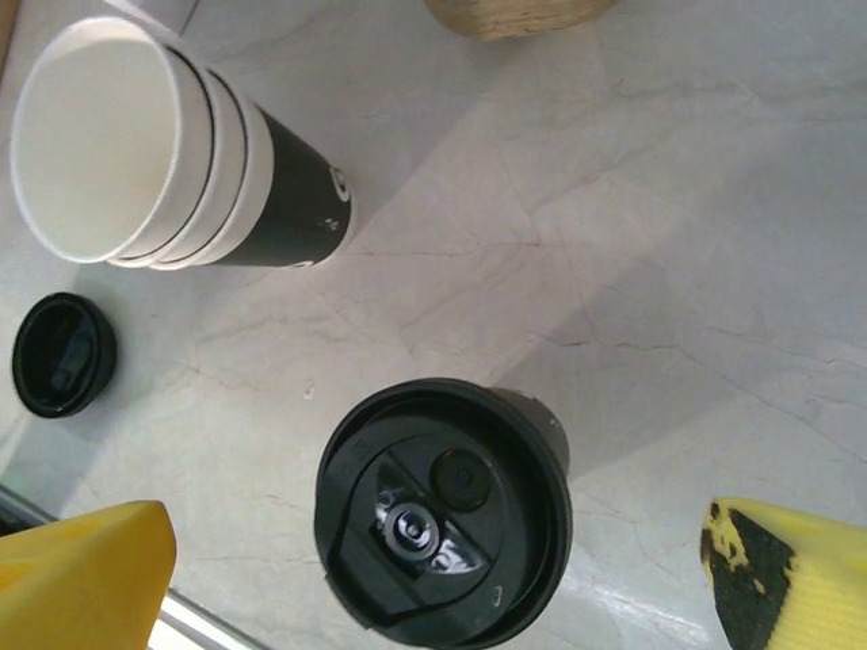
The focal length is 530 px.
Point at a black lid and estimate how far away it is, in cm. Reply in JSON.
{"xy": [443, 513], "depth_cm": 16.2}
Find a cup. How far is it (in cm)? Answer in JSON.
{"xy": [113, 138], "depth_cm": 22.9}
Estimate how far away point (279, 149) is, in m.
0.23
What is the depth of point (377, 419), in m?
0.17
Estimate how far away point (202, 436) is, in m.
0.35
